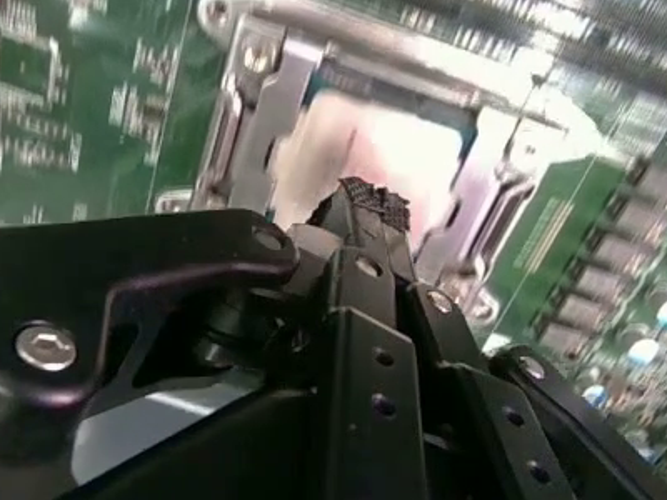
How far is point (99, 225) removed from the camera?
9.1 centimetres

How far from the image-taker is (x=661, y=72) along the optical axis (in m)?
0.156

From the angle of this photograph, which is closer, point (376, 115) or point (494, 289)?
point (376, 115)

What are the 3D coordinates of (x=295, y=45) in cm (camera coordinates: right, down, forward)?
(-0.9, -4.8, 15.5)

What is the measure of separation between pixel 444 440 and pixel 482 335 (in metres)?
0.107

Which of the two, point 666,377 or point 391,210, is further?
point 666,377

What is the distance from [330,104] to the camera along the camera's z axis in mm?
159

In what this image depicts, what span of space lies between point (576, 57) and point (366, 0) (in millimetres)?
51

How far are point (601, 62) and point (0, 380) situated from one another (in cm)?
14.4

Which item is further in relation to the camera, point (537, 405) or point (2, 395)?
point (537, 405)

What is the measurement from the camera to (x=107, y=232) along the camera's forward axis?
0.091 meters

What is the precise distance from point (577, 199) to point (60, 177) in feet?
0.460

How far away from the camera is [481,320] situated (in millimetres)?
195

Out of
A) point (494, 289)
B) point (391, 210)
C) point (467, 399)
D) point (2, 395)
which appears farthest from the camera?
point (494, 289)

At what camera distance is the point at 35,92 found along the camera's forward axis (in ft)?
0.559

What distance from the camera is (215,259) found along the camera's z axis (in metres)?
0.099

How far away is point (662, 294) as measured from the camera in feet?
0.601

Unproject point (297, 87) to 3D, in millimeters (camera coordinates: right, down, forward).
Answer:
(-9, -39, 158)

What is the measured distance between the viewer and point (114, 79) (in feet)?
0.549

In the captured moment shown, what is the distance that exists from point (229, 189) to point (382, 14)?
58 mm

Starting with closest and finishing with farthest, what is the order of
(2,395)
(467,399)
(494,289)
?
(2,395) < (467,399) < (494,289)

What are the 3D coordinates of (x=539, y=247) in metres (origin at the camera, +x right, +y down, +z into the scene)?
(0.056, -0.001, 0.182)
